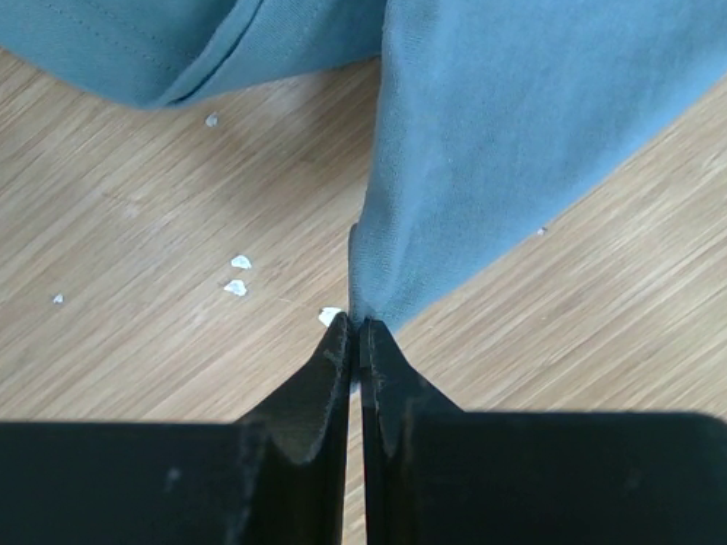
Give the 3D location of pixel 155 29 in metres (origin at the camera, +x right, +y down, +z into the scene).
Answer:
(-0.061, -0.071, 0.165)

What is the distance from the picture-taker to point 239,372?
8.96 inches

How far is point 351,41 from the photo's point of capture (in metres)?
0.177

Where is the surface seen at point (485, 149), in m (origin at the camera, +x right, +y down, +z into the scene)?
(0.039, -0.040, 0.182)

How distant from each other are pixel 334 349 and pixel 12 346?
141 millimetres

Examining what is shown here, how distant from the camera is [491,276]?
236 mm

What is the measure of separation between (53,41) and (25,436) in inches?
6.25

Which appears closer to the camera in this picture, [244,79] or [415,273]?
[244,79]

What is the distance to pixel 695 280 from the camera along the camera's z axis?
26.8 cm

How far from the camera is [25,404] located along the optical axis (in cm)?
21.1

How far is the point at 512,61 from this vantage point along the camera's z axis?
0.174 meters

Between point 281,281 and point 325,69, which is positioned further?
point 281,281

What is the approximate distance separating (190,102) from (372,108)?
0.195 feet

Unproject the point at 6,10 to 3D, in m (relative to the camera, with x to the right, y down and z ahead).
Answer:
(-0.096, -0.070, 0.152)

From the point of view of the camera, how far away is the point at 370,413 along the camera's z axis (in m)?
0.089

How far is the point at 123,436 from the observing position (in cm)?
3.4

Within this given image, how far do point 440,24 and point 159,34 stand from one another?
3.24 inches

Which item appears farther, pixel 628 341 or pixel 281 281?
pixel 628 341

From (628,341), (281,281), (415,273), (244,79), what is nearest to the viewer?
(244,79)

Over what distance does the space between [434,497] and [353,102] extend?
17.0cm

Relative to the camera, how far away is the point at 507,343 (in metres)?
0.256

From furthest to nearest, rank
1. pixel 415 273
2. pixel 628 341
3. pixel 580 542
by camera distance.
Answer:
pixel 628 341 → pixel 415 273 → pixel 580 542

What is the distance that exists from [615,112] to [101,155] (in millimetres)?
167
